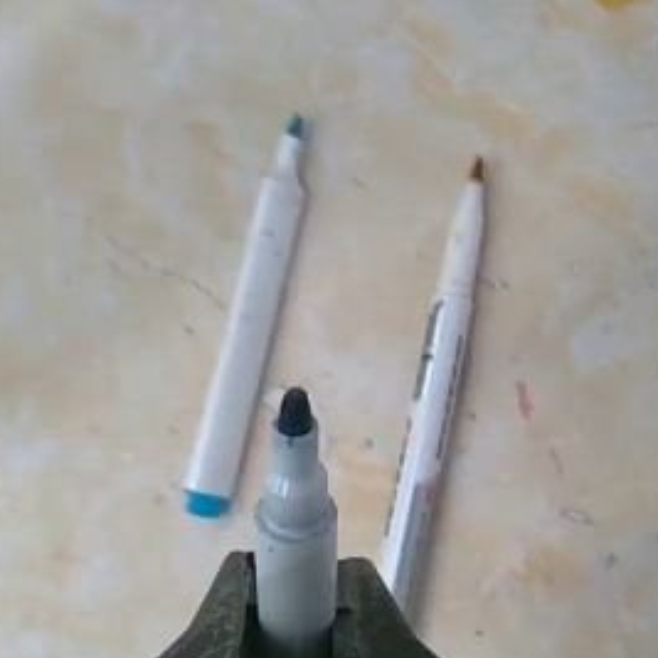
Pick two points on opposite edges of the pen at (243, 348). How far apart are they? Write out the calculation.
True span: about 11.1 cm
Edges: (202, 516), (301, 119)
Span in pixels = sqrt((301 - 202)^2 + (516 - 119)^2) = 409 px
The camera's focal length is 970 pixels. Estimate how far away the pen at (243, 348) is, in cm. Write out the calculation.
Depth = focal length * true span / span in pixels = 970 * 11.1 / 409 = 26.3 cm
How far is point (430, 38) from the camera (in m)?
0.255
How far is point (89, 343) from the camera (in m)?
0.291
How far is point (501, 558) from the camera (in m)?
0.235
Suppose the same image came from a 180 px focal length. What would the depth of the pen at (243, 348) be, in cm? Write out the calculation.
Depth = focal length * true span / span in pixels = 180 * 11.1 / 409 = 4.9 cm
